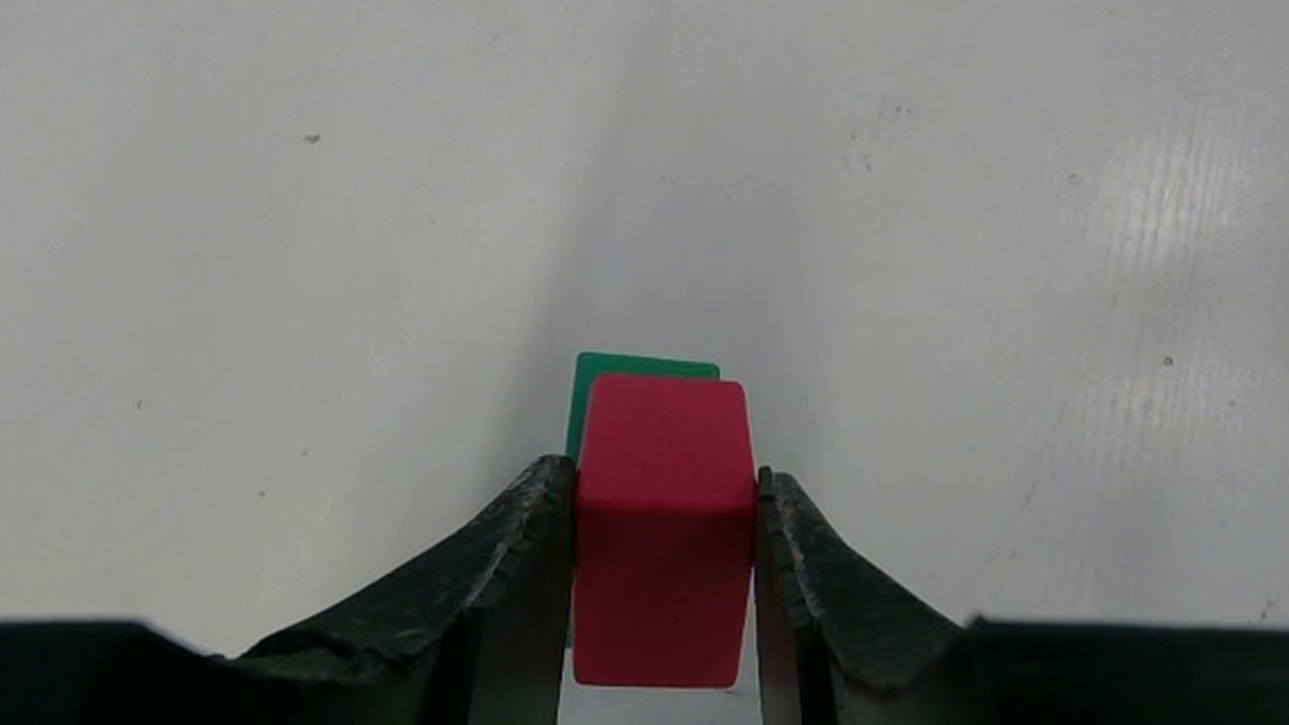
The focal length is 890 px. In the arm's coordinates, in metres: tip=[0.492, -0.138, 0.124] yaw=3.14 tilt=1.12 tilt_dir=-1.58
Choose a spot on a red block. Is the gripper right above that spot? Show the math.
Red block: pixel (669, 479)
Going straight down, the gripper lands at: (666, 491)
Gap right in the image ≈ 0.001 m
Gap up in the image ≈ 0.002 m
Image right, in the arm's axes = (cos(yaw), sin(yaw)) = (cos(3.14), sin(3.14)) = (-1.000, 0.002)
Image up, in the arm's axes = (-sin(yaw), cos(yaw)) = (-0.002, -1.000)
Move = gap right · image right + gap up · image up = 0.001 · (-1.000, 0.002) + 0.002 · (-0.002, -1.000) = (-0.001, -0.002) m
Goal = tip + move = (0.492, -0.138) + (-0.001, -0.002) = (0.491, -0.140) m
Distance to move = √((-0.001)² + (-0.002)²) = 0.002 m
Lined up (within 0.02 m)? 0.002 < 0.02, so yes
